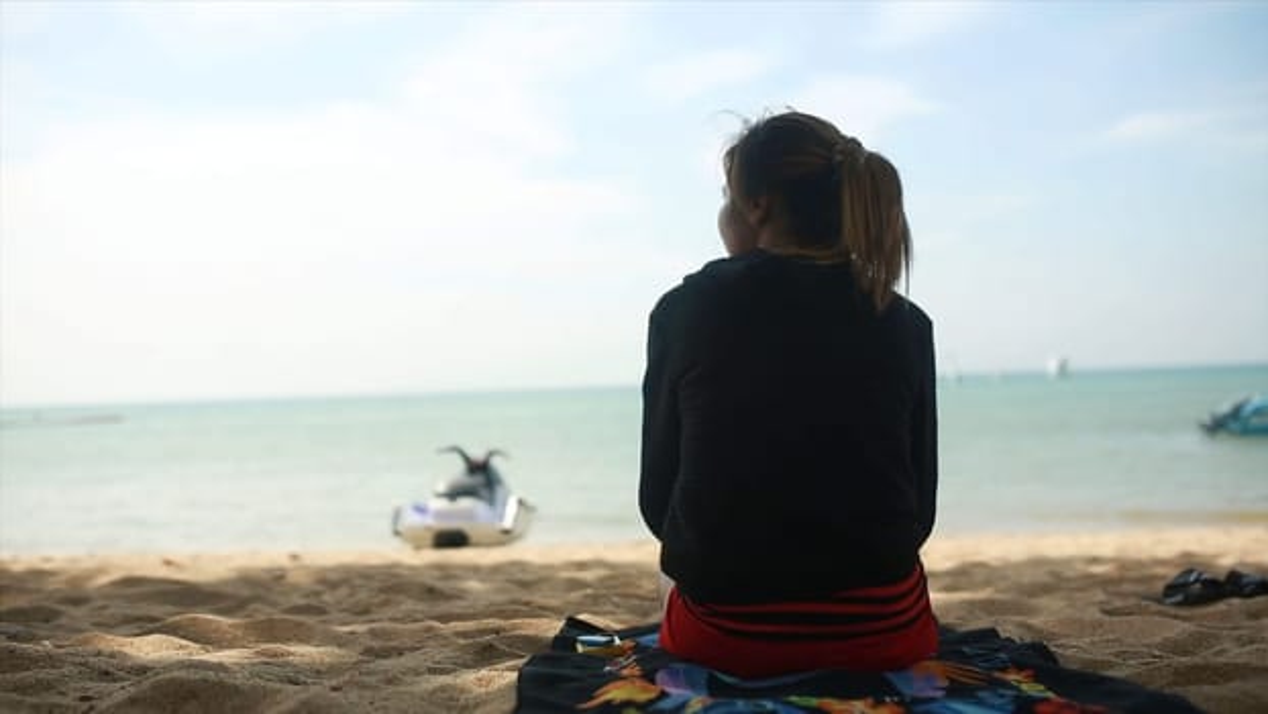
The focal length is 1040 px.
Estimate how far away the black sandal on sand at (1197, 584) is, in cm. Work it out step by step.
Opposite edges: (1159, 598), (1226, 587)
Actual size ≈ 27.1 cm
Size in the image = √((1226 − 1159)² + (598 − 587)²) = 68 px
Distance from the camera = focal length × actual size / size in the image = 1040 × 27.1 / 68 = 414.5 cm
